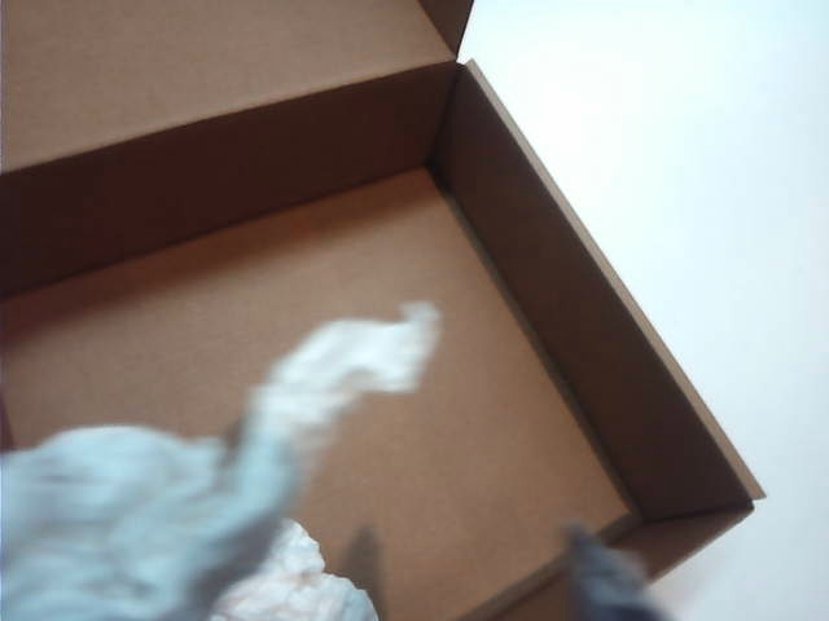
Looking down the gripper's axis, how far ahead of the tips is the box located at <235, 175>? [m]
0.152m
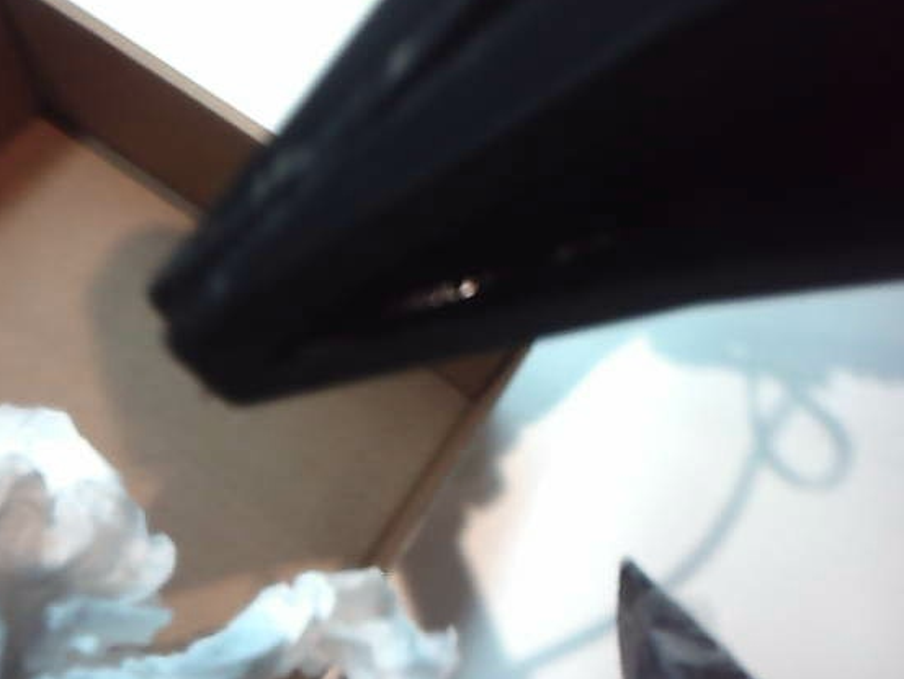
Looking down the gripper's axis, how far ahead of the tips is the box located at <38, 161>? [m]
0.176m
